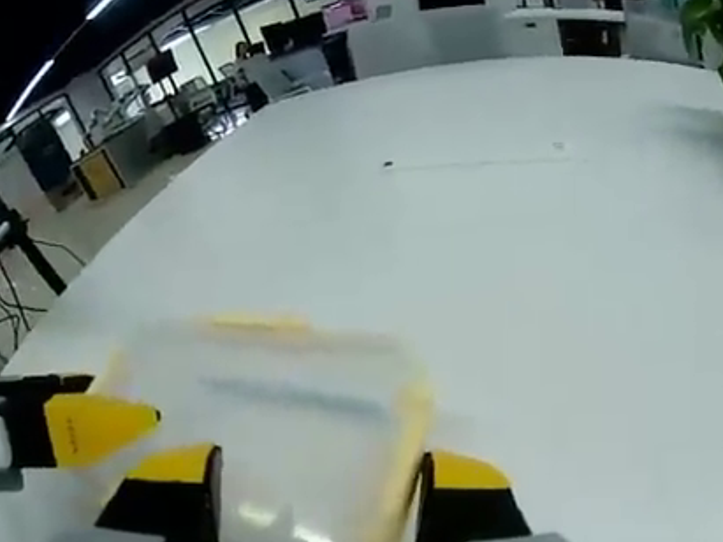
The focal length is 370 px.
the container at (277, 439) z distance from camera (mm): 197
real distance the yellow latch at (417, 430) to the point at (152, 131) (mm): 5375
the point at (271, 447) depth from viewpoint (mm): 193
